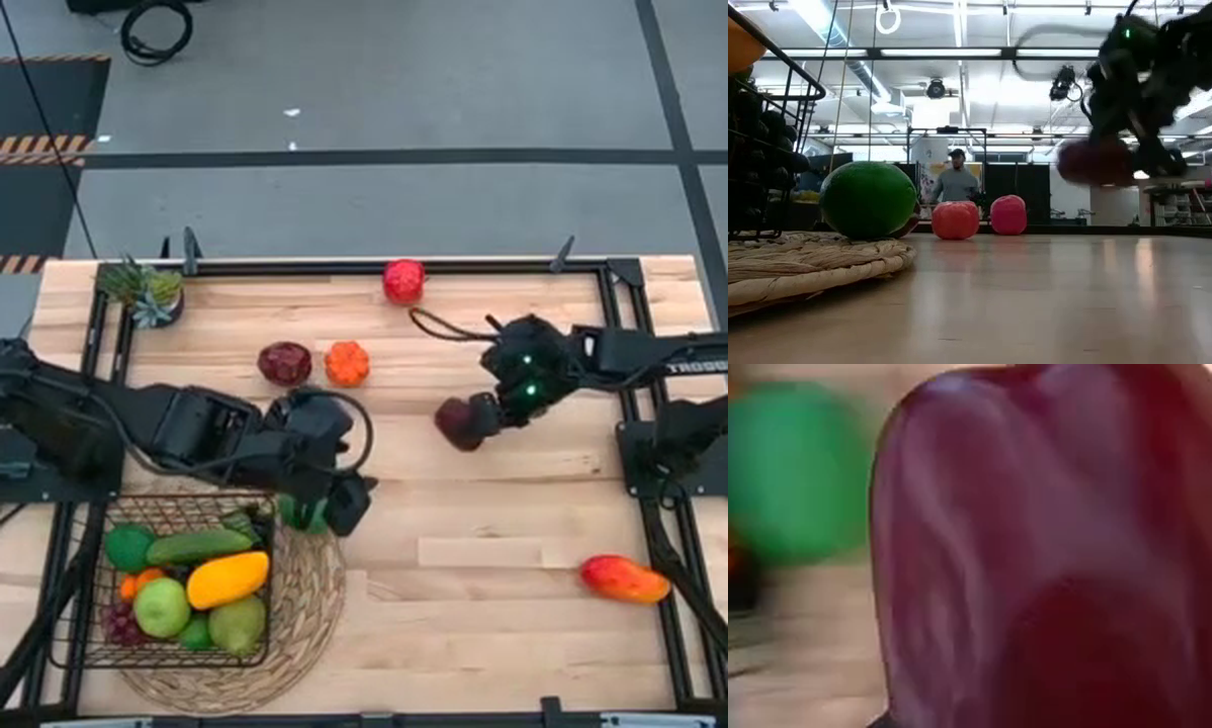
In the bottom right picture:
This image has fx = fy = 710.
Estimate the distance that separates the spot at pixel x=781, y=694 and the dark red apple seen at x=1121, y=654. Answer in mm.
Answer:
From the spot at pixel x=781, y=694 to the dark red apple seen at x=1121, y=654 it is 421 mm.
Is the distance from the camera to the spot at pixel x=781, y=694 smaller than the distance from the camera to the dark red apple seen at x=1121, y=654? Yes or no?
Answer:
no
Camera distance of the spot at pixel x=911, y=459? Answer in mm.
Answer:
The photo places the spot at pixel x=911, y=459 at a depth of 79 mm.
Would you say the spot at pixel x=764, y=465 or the spot at pixel x=1014, y=481 is farther from the camera?
Answer:
Of the spot at pixel x=764, y=465 and the spot at pixel x=1014, y=481, the one with the larger depth is the spot at pixel x=764, y=465.
